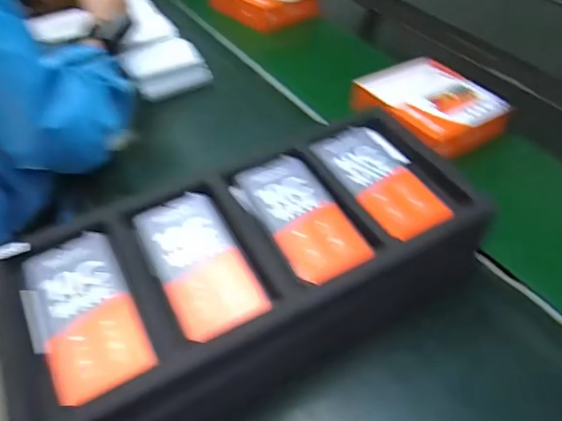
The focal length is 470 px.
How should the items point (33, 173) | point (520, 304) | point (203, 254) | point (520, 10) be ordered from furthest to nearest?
point (520, 10), point (33, 173), point (520, 304), point (203, 254)

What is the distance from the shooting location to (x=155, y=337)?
0.419 m

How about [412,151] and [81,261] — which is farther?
[412,151]

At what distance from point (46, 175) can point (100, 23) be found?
0.253 metres

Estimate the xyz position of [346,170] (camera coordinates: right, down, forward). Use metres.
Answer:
(0.077, -0.047, 0.543)

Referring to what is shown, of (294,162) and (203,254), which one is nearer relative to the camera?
(203,254)

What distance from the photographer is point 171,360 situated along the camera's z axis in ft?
1.344

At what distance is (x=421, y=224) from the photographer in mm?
485

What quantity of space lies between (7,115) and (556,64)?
5.677ft

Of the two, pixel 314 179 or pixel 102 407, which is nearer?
pixel 102 407

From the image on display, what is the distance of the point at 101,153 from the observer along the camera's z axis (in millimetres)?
691

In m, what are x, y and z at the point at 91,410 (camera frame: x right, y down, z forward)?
(-0.153, 0.162, 0.381)

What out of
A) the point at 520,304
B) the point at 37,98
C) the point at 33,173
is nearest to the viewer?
the point at 520,304

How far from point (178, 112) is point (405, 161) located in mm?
434

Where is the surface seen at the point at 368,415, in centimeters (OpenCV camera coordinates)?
(9.1, 21.2, 47.8)

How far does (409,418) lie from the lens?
479mm

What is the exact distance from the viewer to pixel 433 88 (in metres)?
0.811

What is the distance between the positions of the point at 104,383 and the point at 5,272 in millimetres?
166

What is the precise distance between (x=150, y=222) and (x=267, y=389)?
21.1 centimetres

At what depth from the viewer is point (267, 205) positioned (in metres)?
0.515

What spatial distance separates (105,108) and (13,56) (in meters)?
0.145

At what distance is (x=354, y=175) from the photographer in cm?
53.8

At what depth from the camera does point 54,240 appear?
1.607 feet
